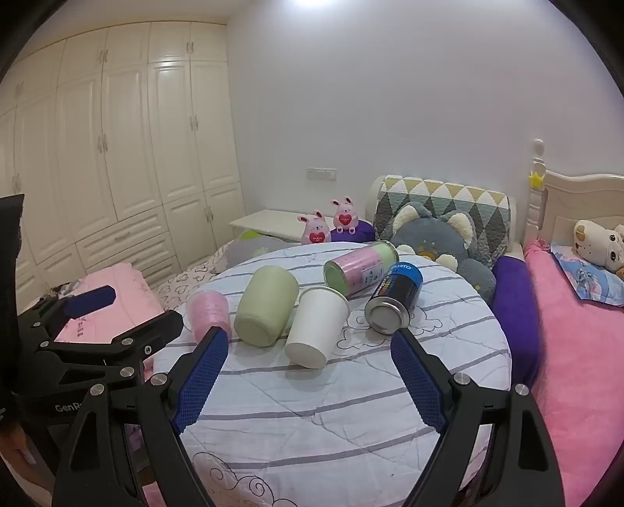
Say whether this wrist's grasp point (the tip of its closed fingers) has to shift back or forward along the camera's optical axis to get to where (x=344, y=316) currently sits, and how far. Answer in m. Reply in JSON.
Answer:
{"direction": "forward", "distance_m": 0.162}

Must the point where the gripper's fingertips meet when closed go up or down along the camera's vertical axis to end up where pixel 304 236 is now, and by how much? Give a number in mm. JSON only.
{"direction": "up", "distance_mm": 150}

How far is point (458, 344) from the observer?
0.872 ft

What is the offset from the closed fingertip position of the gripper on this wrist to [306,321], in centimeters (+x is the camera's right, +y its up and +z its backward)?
(-0.3, -2.8, -14.8)

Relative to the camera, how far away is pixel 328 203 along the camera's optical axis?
154.2cm

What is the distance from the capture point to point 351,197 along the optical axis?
1411 millimetres

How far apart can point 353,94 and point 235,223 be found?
1.214 metres

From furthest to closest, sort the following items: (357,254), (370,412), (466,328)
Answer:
(357,254) > (466,328) > (370,412)

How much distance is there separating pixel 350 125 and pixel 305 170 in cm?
46.9

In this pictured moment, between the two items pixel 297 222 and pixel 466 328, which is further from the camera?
pixel 297 222

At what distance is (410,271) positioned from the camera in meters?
0.340

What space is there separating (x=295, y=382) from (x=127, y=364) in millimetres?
206

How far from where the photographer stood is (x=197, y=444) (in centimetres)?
17.7

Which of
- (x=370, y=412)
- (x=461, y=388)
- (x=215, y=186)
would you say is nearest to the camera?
(x=461, y=388)

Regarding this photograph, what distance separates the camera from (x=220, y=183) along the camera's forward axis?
6.256ft

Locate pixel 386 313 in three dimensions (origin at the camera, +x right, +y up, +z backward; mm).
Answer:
(99, -59, -291)

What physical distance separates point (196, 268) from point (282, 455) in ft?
4.932

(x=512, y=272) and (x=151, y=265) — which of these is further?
(x=151, y=265)

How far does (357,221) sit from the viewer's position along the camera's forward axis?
41.97 inches

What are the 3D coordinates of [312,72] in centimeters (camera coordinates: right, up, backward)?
(3.0, 121.8, -114.5)

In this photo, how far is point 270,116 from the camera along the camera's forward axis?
1519 millimetres

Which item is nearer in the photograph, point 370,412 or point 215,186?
point 370,412

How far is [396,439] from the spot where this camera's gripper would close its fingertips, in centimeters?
15.7

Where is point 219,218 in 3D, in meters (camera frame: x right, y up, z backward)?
(-0.781, 0.431, -2.003)

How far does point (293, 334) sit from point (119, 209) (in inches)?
70.01

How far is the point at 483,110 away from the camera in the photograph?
27.39 inches

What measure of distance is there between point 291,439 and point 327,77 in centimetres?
160.0
